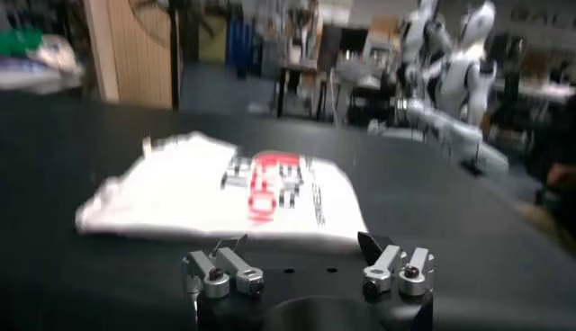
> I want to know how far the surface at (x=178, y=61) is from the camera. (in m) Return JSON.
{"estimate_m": 1.52}
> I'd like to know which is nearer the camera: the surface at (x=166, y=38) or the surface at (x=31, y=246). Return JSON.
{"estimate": "surface at (x=31, y=246)"}
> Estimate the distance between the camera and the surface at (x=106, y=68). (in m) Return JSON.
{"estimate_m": 1.23}
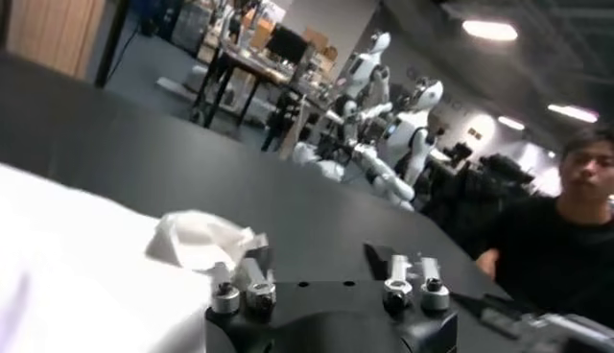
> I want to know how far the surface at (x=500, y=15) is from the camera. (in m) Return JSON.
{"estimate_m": 5.54}
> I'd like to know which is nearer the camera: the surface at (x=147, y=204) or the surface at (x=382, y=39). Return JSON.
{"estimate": "surface at (x=147, y=204)"}
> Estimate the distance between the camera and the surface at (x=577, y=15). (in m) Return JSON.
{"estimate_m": 4.61}
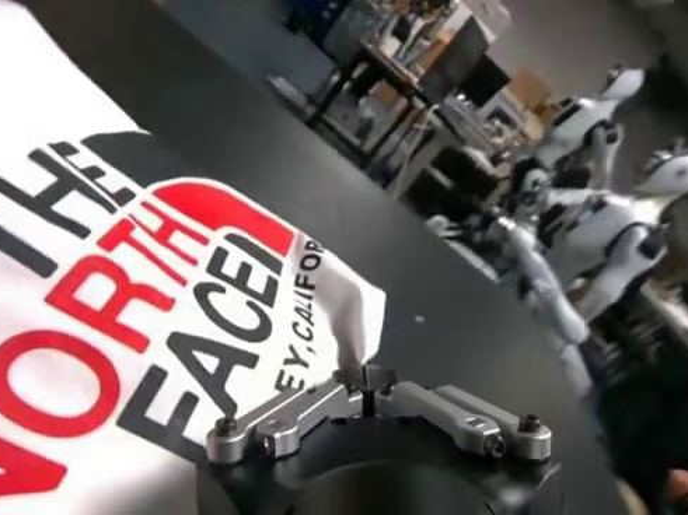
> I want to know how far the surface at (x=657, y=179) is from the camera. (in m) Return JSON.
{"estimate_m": 1.50}
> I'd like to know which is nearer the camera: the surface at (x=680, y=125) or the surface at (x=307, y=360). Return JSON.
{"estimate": "surface at (x=307, y=360)"}
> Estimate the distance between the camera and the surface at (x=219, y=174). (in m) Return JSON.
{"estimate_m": 0.32}
